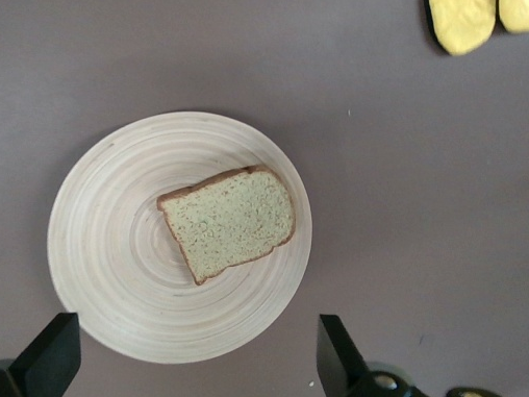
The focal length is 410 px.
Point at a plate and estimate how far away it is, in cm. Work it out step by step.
Pixel: (120, 272)
Edges: (48, 237), (310, 237)
Span in the image = 310 − 48 = 262 px
Physical span ≈ 30.6 cm
Depth = focal length × physical span / span in the image = 410 × 30.6 / 262 = 47.9 cm
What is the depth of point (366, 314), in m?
0.59
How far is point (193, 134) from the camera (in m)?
0.45
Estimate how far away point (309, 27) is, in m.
0.48
